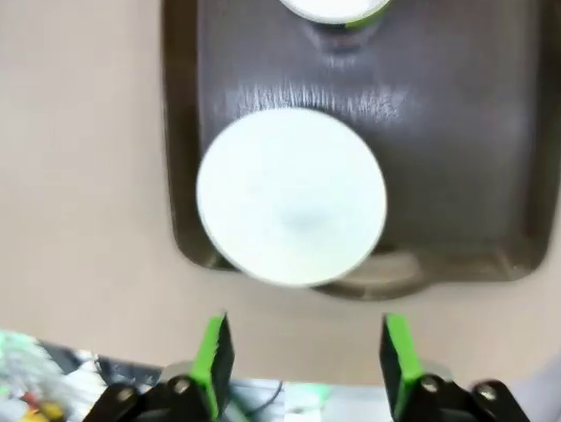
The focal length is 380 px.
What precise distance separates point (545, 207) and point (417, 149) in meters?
0.108

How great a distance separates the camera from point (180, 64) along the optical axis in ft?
0.813

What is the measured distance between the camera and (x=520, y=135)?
0.777ft

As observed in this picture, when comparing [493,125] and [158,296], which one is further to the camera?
[158,296]

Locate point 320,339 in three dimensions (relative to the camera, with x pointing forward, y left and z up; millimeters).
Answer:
(321, -35, -113)

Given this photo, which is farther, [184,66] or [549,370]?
[549,370]

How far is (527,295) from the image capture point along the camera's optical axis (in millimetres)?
277

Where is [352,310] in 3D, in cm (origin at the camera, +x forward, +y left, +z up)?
(30.7, -6.0, -8.3)

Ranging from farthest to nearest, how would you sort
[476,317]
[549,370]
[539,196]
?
[549,370] > [476,317] > [539,196]

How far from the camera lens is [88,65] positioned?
0.271m

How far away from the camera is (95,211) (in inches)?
12.35

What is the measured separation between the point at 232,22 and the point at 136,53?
79 millimetres

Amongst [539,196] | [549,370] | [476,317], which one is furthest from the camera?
[549,370]

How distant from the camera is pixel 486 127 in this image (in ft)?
0.789

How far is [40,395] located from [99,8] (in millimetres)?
786

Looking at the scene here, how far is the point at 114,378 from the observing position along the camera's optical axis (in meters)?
0.570

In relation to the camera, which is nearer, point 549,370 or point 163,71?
point 163,71

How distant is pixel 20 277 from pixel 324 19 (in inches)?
16.28

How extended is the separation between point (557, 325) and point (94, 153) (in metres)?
0.448

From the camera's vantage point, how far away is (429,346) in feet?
1.011

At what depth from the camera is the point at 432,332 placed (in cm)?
30.3

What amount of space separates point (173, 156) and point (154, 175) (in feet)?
0.142

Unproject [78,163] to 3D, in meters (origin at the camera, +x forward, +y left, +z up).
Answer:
(0.301, 0.178, 0.043)
